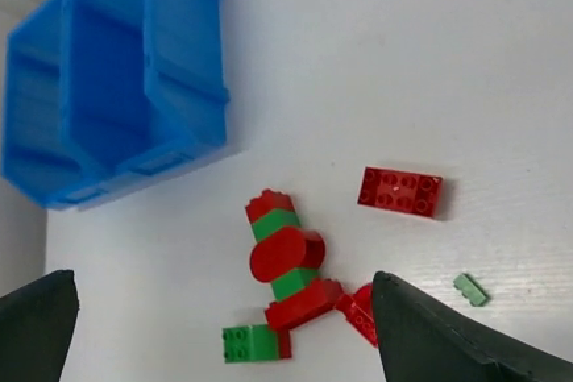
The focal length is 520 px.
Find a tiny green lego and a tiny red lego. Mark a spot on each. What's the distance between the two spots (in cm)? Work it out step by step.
Tiny green lego: at (465, 285), depth ≈ 37.0 cm
Tiny red lego: at (407, 192), depth ≈ 39.1 cm
Offset across the image ≈ 7.6 cm
Depth offset = 39.1 - 37.0 = 2.1 cm
Distance = sqrt(offset across the image^2 + depth offset^2) = sqrt(7.6^2 + 2.1^2) = 7.9 cm
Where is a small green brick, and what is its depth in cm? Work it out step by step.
Position in the image: (278, 219)
Edge pixels: (254, 230), (297, 214)
Apparent size = sqrt((297 - 254)^2 + (230 - 214)^2) = 46 px
Physical size ≈ 4.2 cm
Depth = focal length * physical size / apparent size = 520 * 4.2 / 46 = 47.5 cm
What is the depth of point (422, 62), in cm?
41.7
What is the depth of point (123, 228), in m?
0.652
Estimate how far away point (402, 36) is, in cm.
43.2
